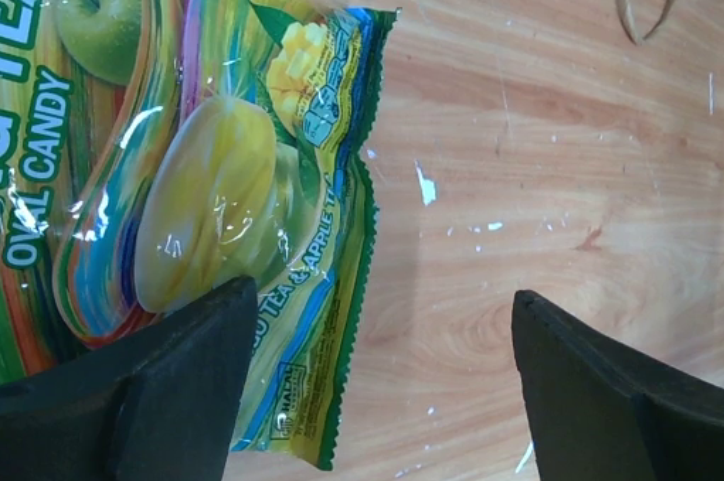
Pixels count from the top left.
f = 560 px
Should you shift left or right to be lined up with the green packet? left
